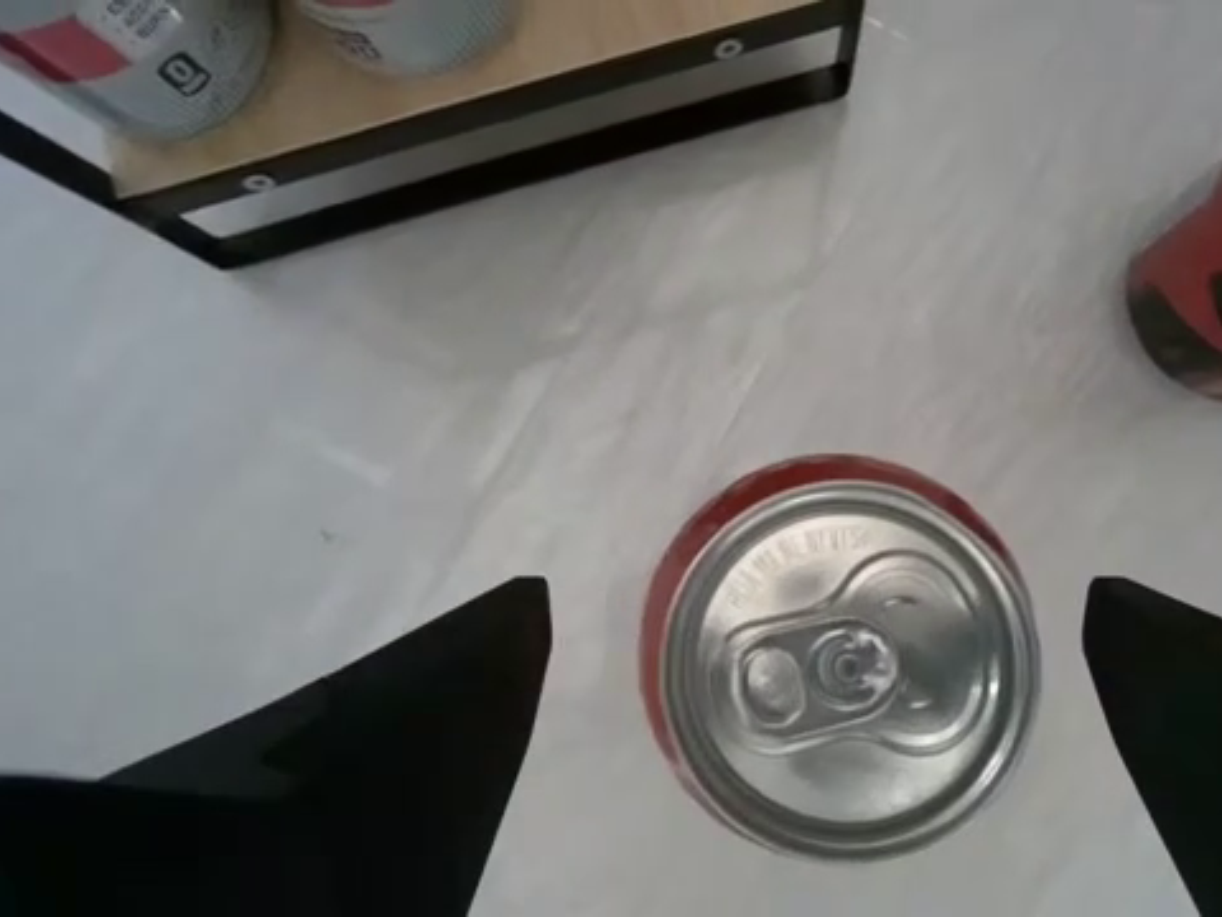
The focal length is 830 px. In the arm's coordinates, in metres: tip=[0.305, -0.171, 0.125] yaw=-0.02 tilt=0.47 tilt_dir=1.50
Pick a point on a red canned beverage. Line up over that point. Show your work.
Red canned beverage: pixel (838, 676)
Going straight down, the gripper lands at: (805, 607)
Error right in the picture: about 0.005 m
Error up in the picture: about -0.010 m
Picture right, in the arm's axes = (cos(yaw), sin(yaw)) = (cos(-0.02), sin(-0.02)) = (1.000, -0.020)
Picture up, in the arm's axes = (-sin(yaw), cos(yaw)) = (0.020, 1.000)
Move = error right * picture right + error up * picture up = 0.005 * (1.000, -0.020) + (-0.010) * (0.020, 1.000) = (0.005, -0.010) m
Goal = tip + move = (0.305, -0.171) + (0.005, -0.010) = (0.310, -0.181) m
Length of the move = sqrt(0.005^2 + (-0.010)^2) = 0.011 m
Lined up before the move (within 0.02 m)? 0.011 < 0.02, so yes
